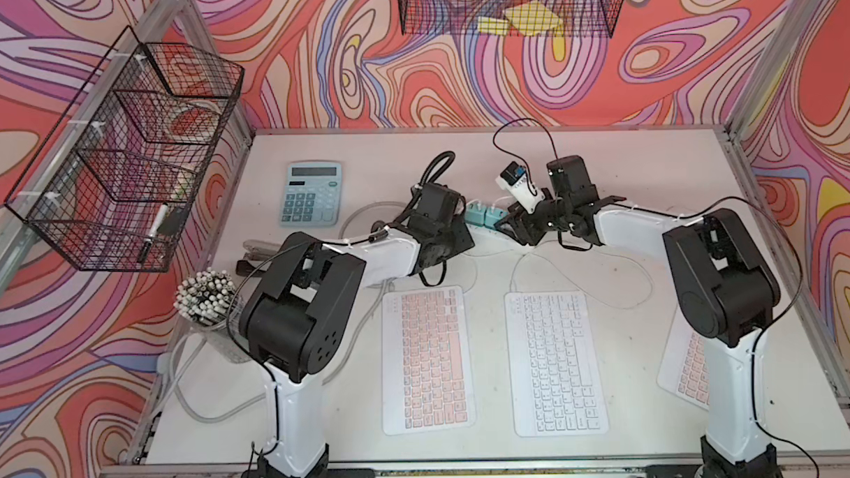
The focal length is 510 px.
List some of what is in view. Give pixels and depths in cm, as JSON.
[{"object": "yellow sticky notes", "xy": [533, 16], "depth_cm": 92.6}, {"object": "middle white keyboard", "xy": [556, 375], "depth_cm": 86.4}]
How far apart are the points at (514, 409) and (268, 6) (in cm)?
87.9
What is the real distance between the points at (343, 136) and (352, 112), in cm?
6.4
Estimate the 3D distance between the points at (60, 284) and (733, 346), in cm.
87.4
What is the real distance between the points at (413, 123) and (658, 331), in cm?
71.7
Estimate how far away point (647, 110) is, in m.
1.246
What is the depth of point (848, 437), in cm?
80.5
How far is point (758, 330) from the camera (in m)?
0.585
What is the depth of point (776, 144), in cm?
111.5
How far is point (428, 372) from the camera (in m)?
0.865
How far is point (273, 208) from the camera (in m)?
1.084
